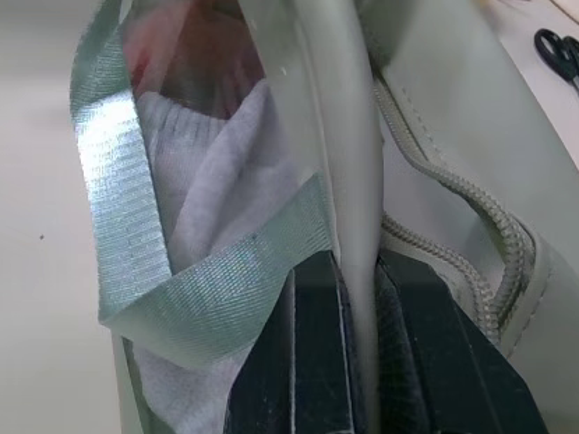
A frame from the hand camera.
1. Checking: how far is point column 483, row 43 from my camera right now?
(A) 0.124 m
(B) 0.307 m
(C) 0.484 m
(D) 0.195 m
(A) 0.124 m
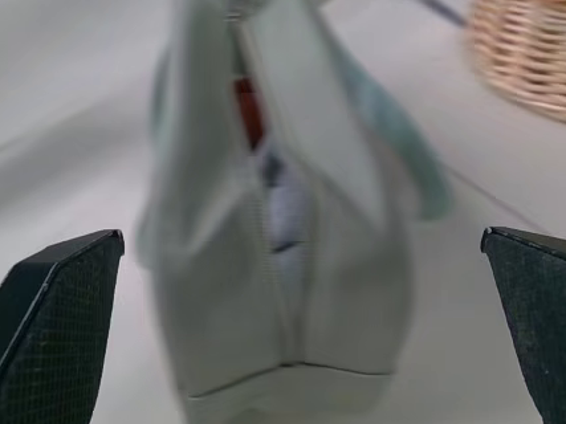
2. Checking: how far is point column 77, row 260 from my camera right now?
(A) 0.014 m
(B) 0.025 m
(C) 0.079 m
(D) 0.045 m
(C) 0.079 m
